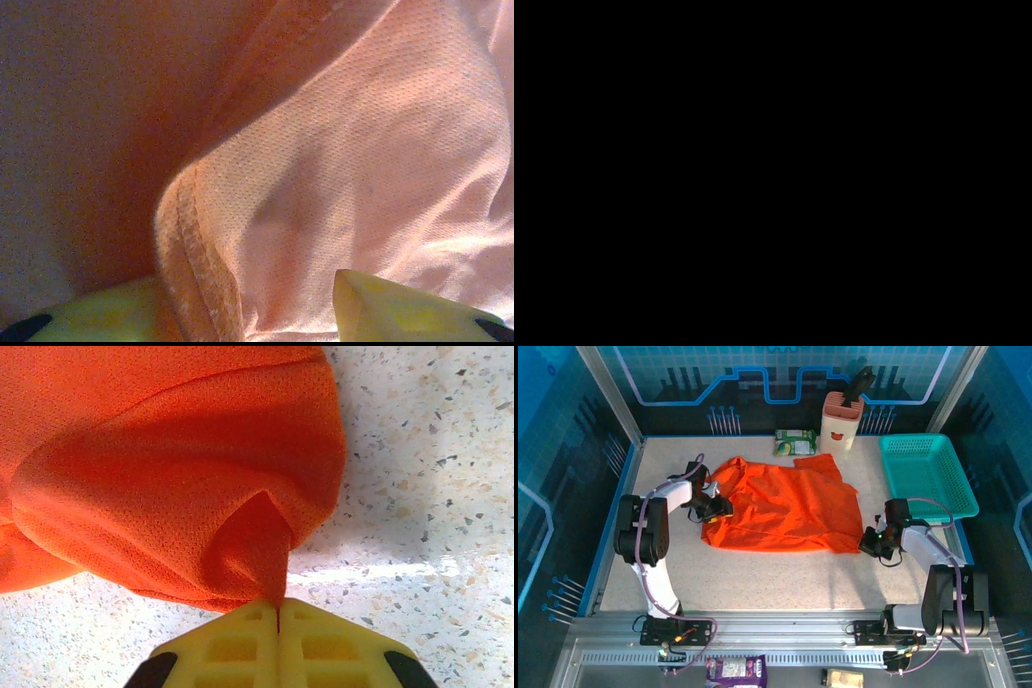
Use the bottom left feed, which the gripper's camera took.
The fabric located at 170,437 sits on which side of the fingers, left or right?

Left

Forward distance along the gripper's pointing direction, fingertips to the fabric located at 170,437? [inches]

1.8 inches

